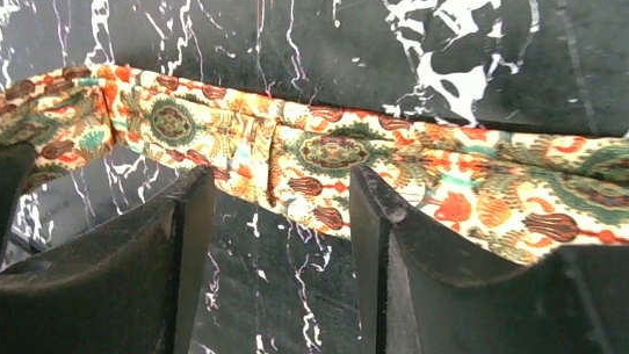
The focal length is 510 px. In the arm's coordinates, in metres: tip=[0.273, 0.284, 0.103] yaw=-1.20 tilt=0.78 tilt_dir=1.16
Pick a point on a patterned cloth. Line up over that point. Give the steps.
Patterned cloth: at (530, 193)
Spot straight below the gripper: (399, 101)
Gap right in the picture ≈ 0.059 m
Gap up in the picture ≈ -0.022 m
Picture right, in the arm's axes = (cos(yaw), sin(yaw)) = (cos(-1.20), sin(-1.20)) = (0.362, -0.932)
Picture up, in the arm's axes = (-sin(yaw), cos(yaw)) = (0.932, 0.362)
Move = gap right × picture right + gap up × picture up = 0.059 × (0.362, -0.932) + (-0.022) × (0.932, 0.362) = (0.001, -0.063) m
Target = tip + move = (0.273, 0.284) + (0.001, -0.063) = (0.274, 0.221) m
Distance to move = √(0.001² + (-0.063)²) = 0.063 m
Lined up already (within 0.02 m)? 0.063 ≥ 0.02, so no
